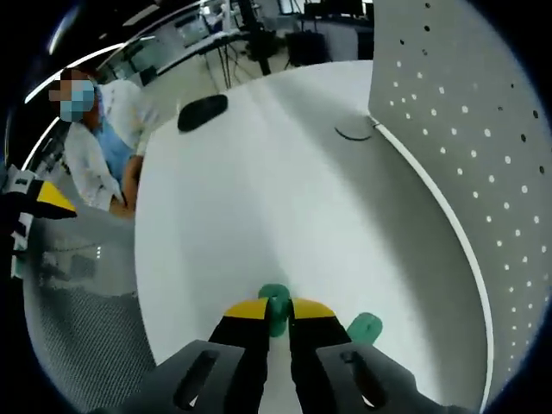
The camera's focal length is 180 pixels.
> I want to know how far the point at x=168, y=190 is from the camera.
0.213 m.
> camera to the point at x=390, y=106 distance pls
0.151 m.
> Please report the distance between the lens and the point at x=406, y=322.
0.105 m.
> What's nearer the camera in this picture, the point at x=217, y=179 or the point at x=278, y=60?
The point at x=217, y=179.
